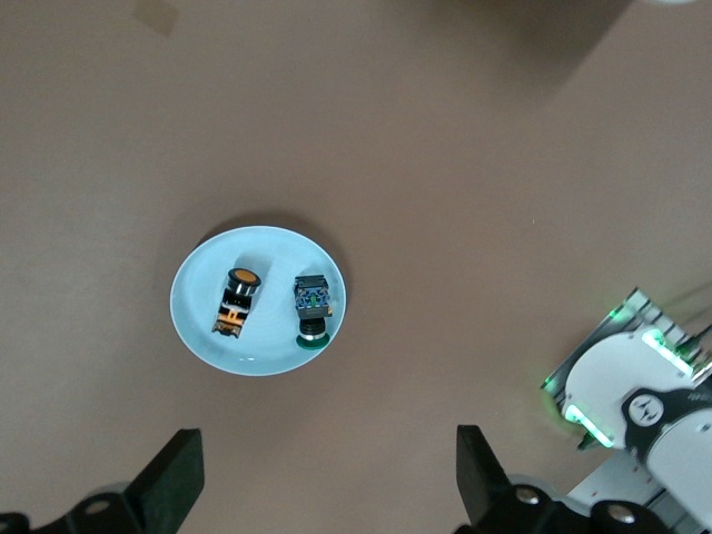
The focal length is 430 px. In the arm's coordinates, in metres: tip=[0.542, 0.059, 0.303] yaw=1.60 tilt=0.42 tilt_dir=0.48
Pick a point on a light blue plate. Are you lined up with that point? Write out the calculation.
Light blue plate: pixel (280, 255)
Where the gripper would land: (288, 198)
Error right in the image ≈ -0.014 m
Error up in the image ≈ -0.062 m
Image right, in the arm's axes = (cos(yaw), sin(yaw)) = (cos(1.60), sin(1.60)) = (-0.029, 1.000)
Image up, in the arm's axes = (-sin(yaw), cos(yaw)) = (-1.000, -0.029)
Move = error right × image right + error up × image up = -0.014 × (-0.029, 1.000) + (-0.062) × (-1.000, -0.029) = (0.062, -0.012) m
Target = tip + move = (0.542, 0.059) + (0.062, -0.012) = (0.604, 0.047) m
Length of the move = √(0.062² + (-0.012)²) = 0.063 m
Lined up (within 0.02 m)? 0.063 ≥ 0.02, so no
